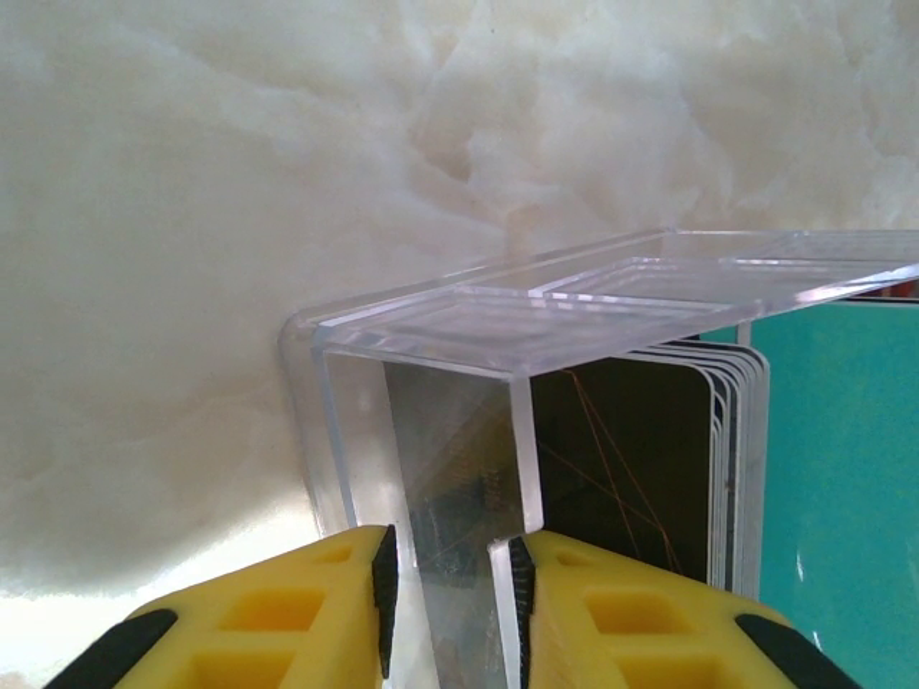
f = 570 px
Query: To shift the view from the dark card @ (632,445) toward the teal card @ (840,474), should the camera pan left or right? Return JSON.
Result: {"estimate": "right"}
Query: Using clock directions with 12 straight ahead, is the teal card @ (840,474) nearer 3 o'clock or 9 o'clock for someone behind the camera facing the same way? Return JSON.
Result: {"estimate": "3 o'clock"}
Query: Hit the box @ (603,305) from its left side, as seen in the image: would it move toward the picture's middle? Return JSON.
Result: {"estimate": "no"}
